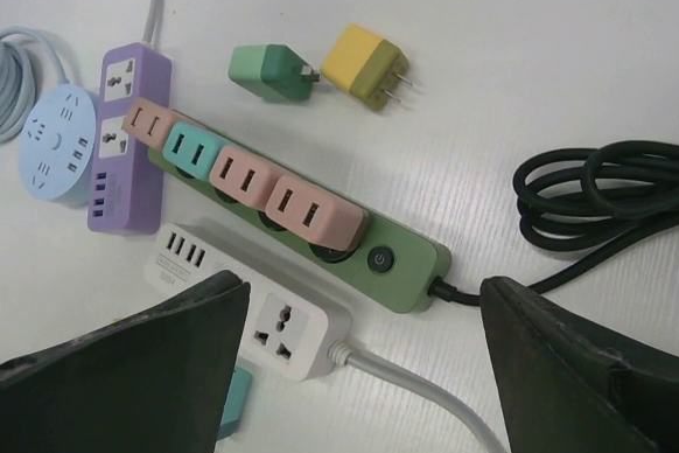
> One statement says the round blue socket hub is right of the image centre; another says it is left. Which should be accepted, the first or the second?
The second
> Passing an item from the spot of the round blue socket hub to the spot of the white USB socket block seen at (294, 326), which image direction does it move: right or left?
Right
